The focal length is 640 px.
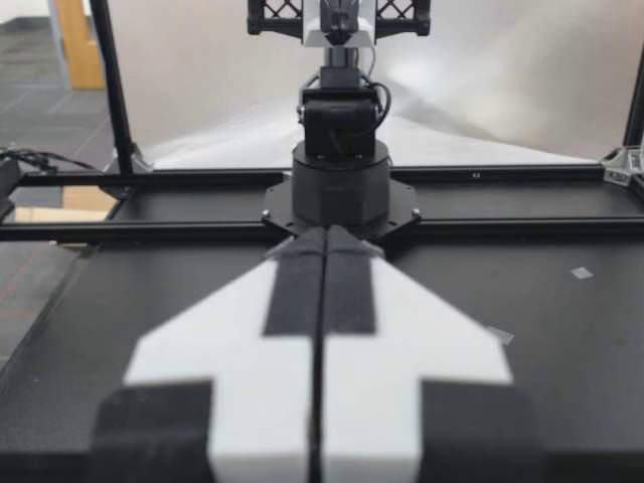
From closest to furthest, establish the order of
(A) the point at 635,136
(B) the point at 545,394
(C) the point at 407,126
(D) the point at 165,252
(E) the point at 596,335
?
(B) the point at 545,394 < (E) the point at 596,335 < (D) the point at 165,252 < (A) the point at 635,136 < (C) the point at 407,126

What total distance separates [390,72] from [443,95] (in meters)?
0.095

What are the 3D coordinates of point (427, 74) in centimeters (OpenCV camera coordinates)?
(17.8, -29.1, 105.6)

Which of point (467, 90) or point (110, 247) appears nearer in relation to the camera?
point (110, 247)

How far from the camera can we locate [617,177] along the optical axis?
3.203 feet

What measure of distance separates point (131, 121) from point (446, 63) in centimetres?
51.2

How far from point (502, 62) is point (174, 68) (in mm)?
516

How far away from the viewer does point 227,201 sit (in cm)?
95.4

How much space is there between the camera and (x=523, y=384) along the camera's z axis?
1.879 feet

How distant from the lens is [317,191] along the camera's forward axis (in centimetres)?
76.8

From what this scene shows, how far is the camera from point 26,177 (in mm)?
1009

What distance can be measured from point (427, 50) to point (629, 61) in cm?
30.7

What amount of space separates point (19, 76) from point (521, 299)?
2864mm

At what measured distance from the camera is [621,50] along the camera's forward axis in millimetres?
970

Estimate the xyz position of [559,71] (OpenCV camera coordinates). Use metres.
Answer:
(0.380, -0.282, 1.008)

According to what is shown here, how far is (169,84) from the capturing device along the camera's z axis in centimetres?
99.4

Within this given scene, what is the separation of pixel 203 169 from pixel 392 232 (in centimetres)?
38.1

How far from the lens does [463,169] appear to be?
1002mm

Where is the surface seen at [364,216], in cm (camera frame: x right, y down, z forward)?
(5.6, -4.2, 78.5)

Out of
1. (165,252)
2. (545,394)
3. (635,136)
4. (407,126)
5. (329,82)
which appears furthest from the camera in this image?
(407,126)

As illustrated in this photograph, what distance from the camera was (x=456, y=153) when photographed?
106.8cm

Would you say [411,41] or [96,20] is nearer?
[96,20]

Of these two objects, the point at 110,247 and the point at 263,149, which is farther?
the point at 263,149
